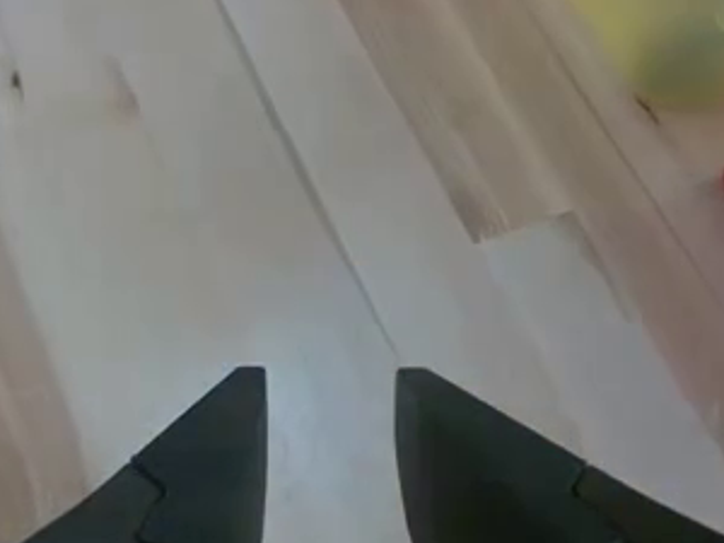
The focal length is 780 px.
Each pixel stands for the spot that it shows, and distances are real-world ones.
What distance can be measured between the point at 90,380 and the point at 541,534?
0.162m

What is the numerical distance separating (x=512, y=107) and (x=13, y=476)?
21.2 centimetres

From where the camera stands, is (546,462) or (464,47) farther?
(464,47)

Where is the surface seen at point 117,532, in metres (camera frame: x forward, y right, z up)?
(0.060, -0.019, -0.021)

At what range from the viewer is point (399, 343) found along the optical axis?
24.0 cm

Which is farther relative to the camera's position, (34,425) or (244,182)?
(244,182)

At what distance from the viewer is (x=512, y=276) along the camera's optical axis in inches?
10.43

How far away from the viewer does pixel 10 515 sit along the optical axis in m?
0.184

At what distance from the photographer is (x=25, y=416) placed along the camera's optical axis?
0.637 feet

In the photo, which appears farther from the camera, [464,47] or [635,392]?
[464,47]

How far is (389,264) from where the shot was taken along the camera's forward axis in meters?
0.251

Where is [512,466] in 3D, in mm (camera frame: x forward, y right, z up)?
(77, 14, -19)

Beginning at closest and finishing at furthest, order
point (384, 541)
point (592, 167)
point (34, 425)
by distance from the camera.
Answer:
point (34, 425) → point (384, 541) → point (592, 167)

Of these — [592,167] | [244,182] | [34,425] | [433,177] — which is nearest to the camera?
[34,425]

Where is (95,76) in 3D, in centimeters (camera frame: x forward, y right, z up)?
(24.3, -8.6, 6.3)

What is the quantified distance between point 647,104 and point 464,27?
0.078 m

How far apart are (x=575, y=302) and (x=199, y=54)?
0.150 m

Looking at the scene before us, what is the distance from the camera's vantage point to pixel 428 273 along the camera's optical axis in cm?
25.4

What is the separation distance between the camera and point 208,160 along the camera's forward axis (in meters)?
0.244

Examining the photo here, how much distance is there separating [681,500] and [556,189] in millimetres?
108

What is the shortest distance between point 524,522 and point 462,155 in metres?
0.219

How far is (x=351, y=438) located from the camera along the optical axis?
223 millimetres

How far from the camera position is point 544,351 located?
257 millimetres
